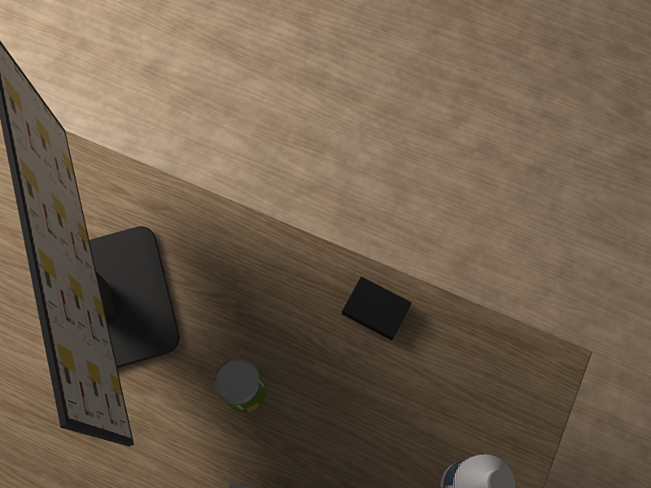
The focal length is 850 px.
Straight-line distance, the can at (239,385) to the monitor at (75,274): one foot.
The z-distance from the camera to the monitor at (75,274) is four feet.
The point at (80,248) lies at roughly four feet from the camera.
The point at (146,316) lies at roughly four feet from the camera.
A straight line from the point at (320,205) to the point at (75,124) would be two feet long.
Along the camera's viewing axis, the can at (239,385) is four feet out.
